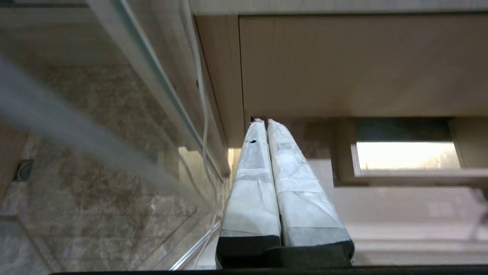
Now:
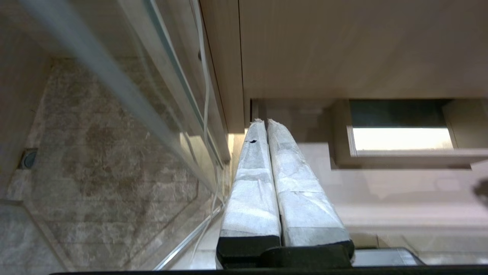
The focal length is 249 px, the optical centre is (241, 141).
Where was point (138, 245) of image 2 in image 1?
[136, 261]
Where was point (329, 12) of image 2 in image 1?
[336, 40]
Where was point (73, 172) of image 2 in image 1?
[69, 185]
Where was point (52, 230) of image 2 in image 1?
[48, 245]
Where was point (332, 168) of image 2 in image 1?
[335, 185]
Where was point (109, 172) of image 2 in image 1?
[107, 185]
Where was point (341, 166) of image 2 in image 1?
[344, 183]
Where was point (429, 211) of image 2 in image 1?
[435, 232]
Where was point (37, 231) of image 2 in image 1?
[33, 246]
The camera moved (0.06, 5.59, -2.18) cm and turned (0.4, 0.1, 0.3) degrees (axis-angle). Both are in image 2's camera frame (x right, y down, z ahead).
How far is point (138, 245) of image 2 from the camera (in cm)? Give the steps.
In image 1: (136, 261)
Lens distortion: small
Without the rotation = (136, 261) rotated by (-0.4, -0.1, -0.3) degrees = (136, 264)
Disparity in y = 264 - 245 = 19 px
Pixels from centre = 264 - 141 = 123 px
Depth = (focal length * move down - pixels from centre * move ahead) / disparity = (249 * 5.59 - 123 * (-2.18)) / 19 = (1391.91 - (-268.14)) / 19 = 1660.05 / 19 = 87.4 cm
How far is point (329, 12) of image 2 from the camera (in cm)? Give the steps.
In image 1: (336, 40)
Lens distortion: small
Without the rotation = (336, 40) rotated by (-0.4, -0.1, -0.3) degrees = (335, 42)
Disparity in y = 42 - 12 = 30 px
Pixels from centre = 42 - 141 = -99 px
Depth = (focal length * move down - pixels from centre * move ahead) / disparity = (249 * 5.59 - (-99) * (-2.18)) / 30 = (1391.91 - 215.82) / 30 = 1176.09 / 30 = 39.2 cm
